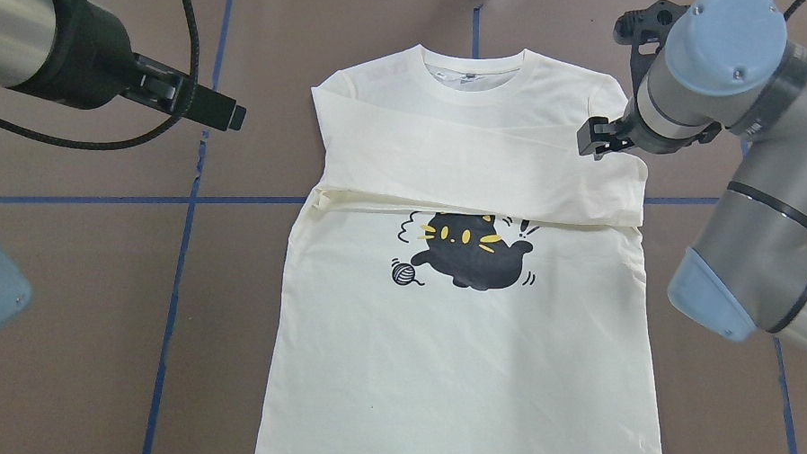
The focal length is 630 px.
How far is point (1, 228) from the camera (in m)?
0.87
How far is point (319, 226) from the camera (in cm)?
88.2
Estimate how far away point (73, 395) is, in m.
0.79
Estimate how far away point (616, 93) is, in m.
0.95
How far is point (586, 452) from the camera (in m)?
0.78
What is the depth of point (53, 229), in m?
0.88
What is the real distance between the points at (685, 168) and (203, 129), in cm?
71.6
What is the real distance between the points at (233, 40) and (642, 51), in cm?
69.0
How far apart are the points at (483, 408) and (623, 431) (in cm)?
17.7
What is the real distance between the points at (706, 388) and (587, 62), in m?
0.53
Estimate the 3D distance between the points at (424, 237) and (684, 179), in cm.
38.7
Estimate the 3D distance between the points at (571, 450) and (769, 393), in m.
0.27
